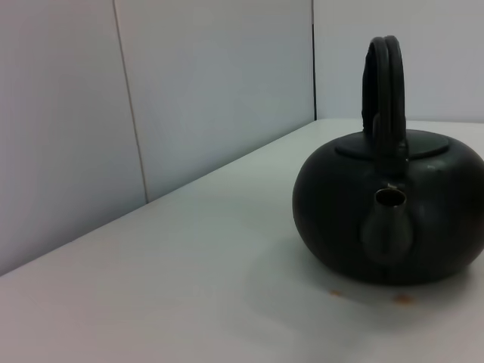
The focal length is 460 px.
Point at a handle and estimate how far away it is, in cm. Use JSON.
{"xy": [386, 82], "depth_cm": 27.0}
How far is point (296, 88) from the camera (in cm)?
75.4
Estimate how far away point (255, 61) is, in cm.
65.2
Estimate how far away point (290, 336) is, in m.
0.273
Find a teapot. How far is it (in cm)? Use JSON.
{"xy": [392, 220], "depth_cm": 23.8}
